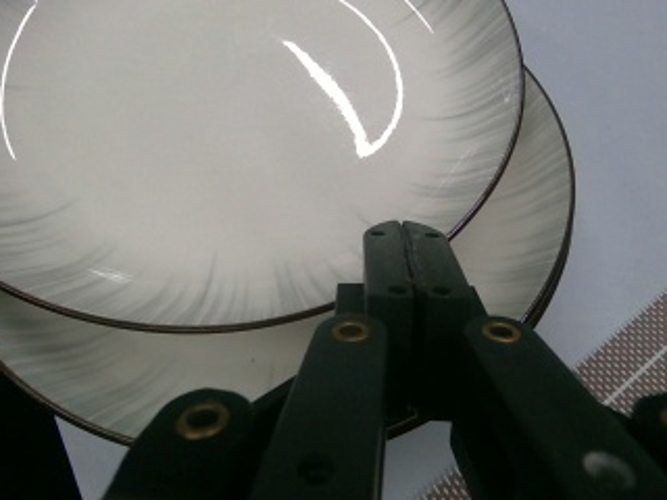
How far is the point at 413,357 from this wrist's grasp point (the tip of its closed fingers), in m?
0.034

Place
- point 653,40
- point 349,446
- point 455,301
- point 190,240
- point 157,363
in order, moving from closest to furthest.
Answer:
point 349,446, point 455,301, point 157,363, point 190,240, point 653,40

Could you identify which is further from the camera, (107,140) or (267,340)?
(107,140)

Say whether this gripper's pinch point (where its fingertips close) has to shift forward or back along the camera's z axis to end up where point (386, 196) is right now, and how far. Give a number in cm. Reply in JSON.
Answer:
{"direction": "forward", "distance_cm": 5.2}

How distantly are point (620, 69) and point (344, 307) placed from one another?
0.206m

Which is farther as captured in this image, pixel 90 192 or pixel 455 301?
pixel 90 192

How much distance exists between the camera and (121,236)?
159mm

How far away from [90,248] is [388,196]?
0.333ft

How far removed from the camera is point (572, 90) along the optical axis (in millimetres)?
201

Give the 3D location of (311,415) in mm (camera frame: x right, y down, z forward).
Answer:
(-3, 20, 55)

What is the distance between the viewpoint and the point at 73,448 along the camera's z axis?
0.110 meters

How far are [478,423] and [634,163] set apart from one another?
162mm

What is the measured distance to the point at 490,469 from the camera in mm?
63

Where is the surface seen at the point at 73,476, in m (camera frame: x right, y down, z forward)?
(-0.061, 0.053, 0.111)

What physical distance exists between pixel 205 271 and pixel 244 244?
0.054ft

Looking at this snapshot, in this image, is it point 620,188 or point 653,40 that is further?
point 653,40

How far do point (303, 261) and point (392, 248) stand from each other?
0.057m

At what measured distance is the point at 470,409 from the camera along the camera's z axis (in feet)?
0.227

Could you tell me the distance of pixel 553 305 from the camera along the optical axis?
146 millimetres

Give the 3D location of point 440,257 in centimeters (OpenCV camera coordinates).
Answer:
(2.2, 0.1, 9.0)

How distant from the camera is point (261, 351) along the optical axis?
4.91 inches

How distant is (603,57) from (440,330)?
0.208m

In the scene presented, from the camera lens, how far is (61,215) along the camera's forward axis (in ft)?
0.528

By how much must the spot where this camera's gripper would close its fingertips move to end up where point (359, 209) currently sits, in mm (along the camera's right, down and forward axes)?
(-7, -21, 51)

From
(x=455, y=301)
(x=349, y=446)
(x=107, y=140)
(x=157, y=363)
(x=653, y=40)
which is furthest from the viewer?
(x=653, y=40)

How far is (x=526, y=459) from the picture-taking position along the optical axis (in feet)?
0.167

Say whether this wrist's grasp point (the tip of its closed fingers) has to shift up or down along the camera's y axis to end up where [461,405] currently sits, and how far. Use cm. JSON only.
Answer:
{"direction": "down", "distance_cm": 1.9}
